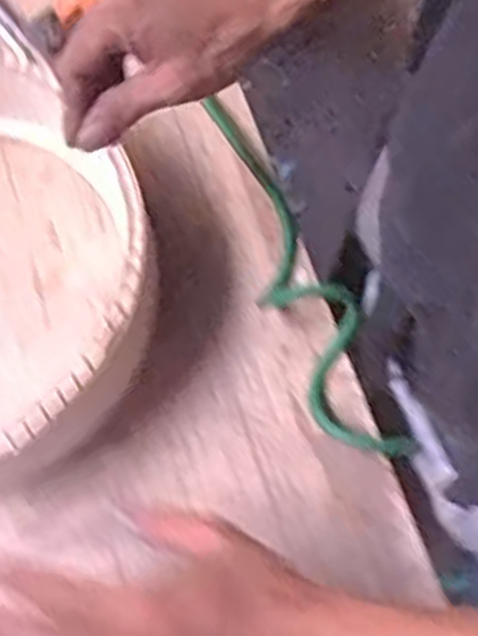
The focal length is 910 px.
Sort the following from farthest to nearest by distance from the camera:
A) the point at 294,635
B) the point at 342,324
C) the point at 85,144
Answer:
the point at 342,324 → the point at 85,144 → the point at 294,635

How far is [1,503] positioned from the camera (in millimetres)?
616

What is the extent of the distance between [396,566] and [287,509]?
78mm

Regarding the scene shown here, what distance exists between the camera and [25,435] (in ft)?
1.797

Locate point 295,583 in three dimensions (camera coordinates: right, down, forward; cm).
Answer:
(2.9, 13.5, 48.3)

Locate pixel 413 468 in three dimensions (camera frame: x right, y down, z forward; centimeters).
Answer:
(12.3, 10.5, 65.6)

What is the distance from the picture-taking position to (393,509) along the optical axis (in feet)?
2.022

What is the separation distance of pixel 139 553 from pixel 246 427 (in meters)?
0.107

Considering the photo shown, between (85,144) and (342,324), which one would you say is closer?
(85,144)

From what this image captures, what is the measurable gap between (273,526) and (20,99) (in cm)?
34.4

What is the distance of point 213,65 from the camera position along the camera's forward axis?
48.9cm

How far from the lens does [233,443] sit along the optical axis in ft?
2.062

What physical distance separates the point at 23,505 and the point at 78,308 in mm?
144

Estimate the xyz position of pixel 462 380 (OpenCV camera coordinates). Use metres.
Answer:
(0.135, 0.037, 0.560)

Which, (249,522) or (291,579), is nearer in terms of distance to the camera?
(291,579)

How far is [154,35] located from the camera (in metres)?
0.474

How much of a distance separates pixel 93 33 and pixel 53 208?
238mm

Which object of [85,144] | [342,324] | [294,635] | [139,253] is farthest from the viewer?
[342,324]

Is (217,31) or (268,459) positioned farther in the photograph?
(268,459)

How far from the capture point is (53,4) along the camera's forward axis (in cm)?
70.8

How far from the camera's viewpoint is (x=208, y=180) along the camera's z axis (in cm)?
69.5

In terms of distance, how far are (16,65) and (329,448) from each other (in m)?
0.339

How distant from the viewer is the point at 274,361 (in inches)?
25.27
